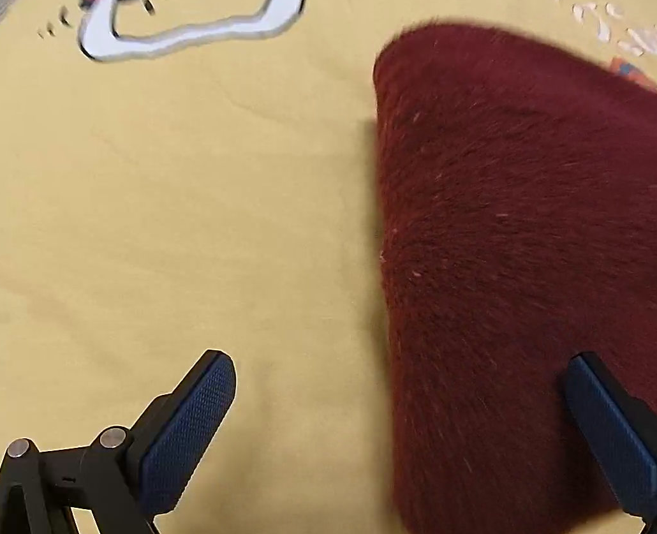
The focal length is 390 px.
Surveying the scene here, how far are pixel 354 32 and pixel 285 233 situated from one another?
0.630 feet

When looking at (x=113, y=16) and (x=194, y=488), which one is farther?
(x=113, y=16)

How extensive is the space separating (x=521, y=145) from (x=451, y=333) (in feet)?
0.26

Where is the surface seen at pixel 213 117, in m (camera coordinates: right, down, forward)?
(-0.082, -0.100, 0.250)

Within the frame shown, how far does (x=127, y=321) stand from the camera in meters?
0.20

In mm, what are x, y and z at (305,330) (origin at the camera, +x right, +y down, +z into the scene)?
(-12, 31, 193)

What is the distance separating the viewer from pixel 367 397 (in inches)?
7.07

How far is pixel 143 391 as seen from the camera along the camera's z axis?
0.601 feet

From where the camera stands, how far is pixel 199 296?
20.2 cm

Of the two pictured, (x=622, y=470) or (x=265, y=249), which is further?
(x=265, y=249)

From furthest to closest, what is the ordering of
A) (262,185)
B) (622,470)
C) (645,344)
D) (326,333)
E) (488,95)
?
(262,185), (326,333), (488,95), (645,344), (622,470)

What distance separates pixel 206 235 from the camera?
215 mm

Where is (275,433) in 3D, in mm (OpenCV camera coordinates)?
(-27, 78, 175)

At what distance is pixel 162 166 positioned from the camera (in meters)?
0.24

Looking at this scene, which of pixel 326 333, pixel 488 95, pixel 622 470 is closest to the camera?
pixel 622 470

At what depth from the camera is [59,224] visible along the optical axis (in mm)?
225

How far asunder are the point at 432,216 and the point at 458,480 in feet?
0.31

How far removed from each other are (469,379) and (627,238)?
0.270ft

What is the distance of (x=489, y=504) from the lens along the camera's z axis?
0.11m

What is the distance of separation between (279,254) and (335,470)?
0.370ft

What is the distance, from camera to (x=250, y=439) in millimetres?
174

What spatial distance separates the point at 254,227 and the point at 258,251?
15 millimetres

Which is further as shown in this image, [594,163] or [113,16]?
[113,16]
